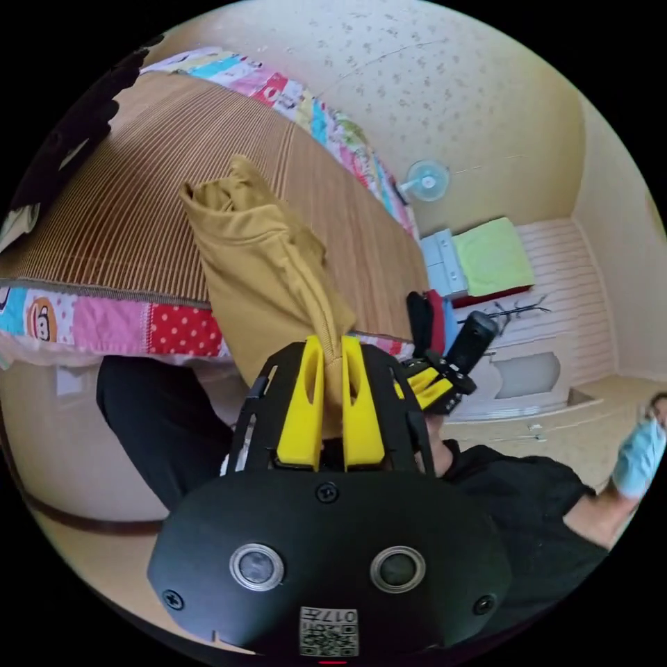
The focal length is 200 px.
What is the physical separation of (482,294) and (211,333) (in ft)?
8.13

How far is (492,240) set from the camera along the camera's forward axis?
170.4cm

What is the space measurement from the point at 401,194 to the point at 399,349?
1367 millimetres

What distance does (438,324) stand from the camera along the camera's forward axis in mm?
786

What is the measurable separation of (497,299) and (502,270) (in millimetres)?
368

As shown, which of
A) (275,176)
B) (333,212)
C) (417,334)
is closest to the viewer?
(275,176)

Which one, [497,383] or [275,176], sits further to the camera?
[497,383]

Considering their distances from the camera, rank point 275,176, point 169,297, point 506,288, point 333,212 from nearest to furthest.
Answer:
point 169,297, point 275,176, point 333,212, point 506,288

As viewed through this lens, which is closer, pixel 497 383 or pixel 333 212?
pixel 333 212

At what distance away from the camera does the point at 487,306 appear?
1938 mm

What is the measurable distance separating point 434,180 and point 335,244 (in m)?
1.36

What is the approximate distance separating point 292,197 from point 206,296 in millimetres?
331

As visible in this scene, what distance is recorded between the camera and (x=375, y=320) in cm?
58.1

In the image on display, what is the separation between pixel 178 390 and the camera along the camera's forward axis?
0.23 m

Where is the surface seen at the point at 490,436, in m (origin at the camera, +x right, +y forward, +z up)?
(1.134, 1.065, -0.711)

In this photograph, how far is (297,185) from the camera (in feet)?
1.36

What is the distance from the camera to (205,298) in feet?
0.77

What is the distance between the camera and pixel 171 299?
0.655 feet

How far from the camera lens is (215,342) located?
0.25 metres

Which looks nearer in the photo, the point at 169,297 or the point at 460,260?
the point at 169,297

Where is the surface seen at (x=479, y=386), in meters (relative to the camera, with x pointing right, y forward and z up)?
(1.747, 1.975, -0.573)

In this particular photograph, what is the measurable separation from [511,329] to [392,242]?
2.06 meters

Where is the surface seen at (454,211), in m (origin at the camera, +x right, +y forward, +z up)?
(1.325, 1.690, 1.436)
